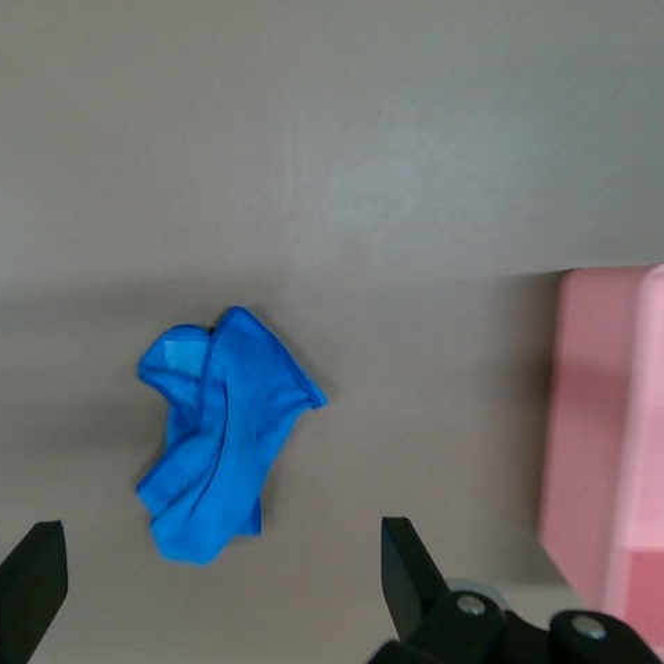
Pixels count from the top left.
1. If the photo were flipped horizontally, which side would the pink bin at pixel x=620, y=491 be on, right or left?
left
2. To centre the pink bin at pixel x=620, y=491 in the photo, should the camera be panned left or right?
right
